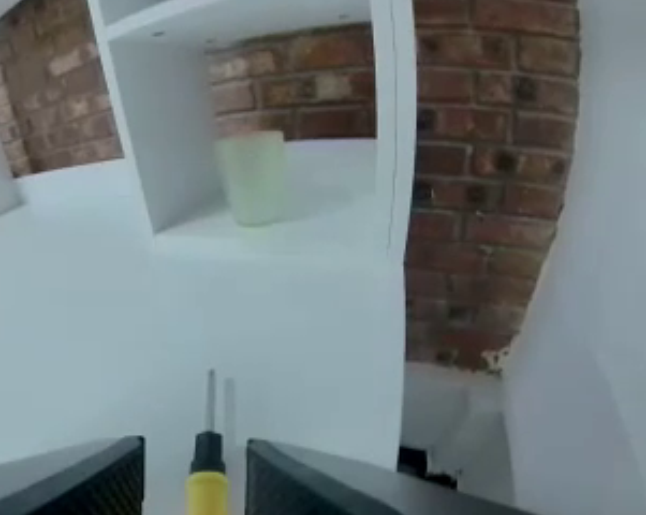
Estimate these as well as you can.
depth excess of the pale cup at (256, 177) over the spot at (398, 196) ... 4.9 centimeters.
estimated depth of the spot at (235, 9) ... 27.9 centimeters.
larger camera distance the spot at (464, 142) or the spot at (46, 372) ... The spot at (464, 142).
viewer distance to the spot at (194, 43) ... 40.9 centimeters.
range the spot at (28, 440) to the pale cup at (256, 177) ... 32.5 centimeters.
the spot at (46, 372) distance from the spot at (464, 142) ... 67.4 centimeters.
the spot at (28, 440) z distance from camera ... 12.6 centimeters.
